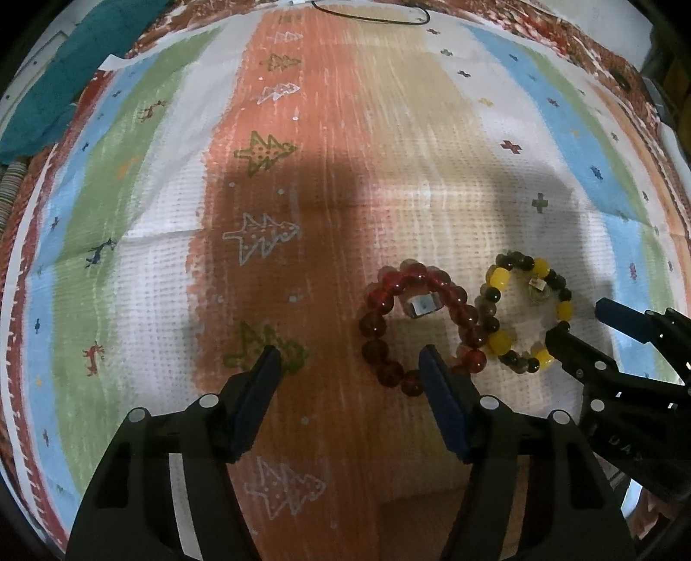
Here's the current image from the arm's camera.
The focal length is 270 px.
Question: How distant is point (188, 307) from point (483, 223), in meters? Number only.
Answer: 0.183

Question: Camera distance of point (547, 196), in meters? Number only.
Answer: 0.157

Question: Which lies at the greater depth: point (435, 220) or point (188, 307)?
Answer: point (435, 220)

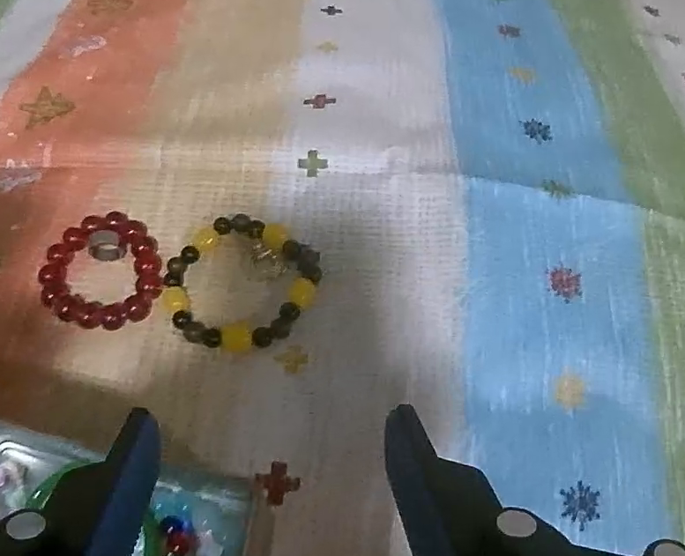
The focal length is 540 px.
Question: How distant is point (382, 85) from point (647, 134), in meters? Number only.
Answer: 0.200

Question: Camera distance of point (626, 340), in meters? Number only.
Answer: 0.263

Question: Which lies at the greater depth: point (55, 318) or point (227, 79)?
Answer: point (227, 79)

